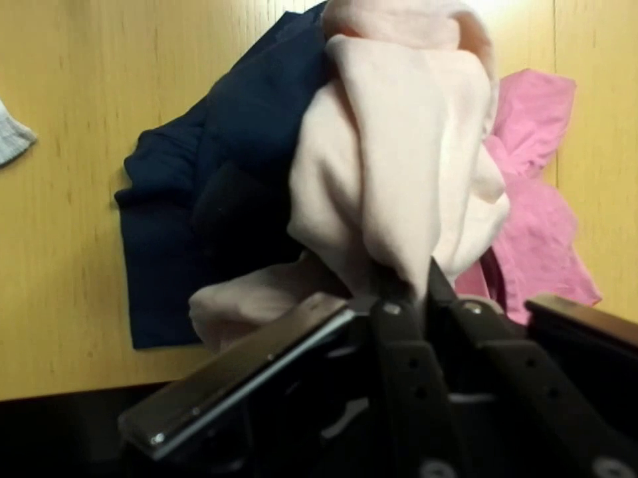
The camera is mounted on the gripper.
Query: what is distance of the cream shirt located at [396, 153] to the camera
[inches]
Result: 6.0
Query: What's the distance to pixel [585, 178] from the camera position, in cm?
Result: 47.2
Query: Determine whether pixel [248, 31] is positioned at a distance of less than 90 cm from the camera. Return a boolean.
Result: true
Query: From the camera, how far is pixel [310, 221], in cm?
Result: 15.8
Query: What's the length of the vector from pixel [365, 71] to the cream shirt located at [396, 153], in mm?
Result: 29
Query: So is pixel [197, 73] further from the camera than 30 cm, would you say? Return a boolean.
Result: true
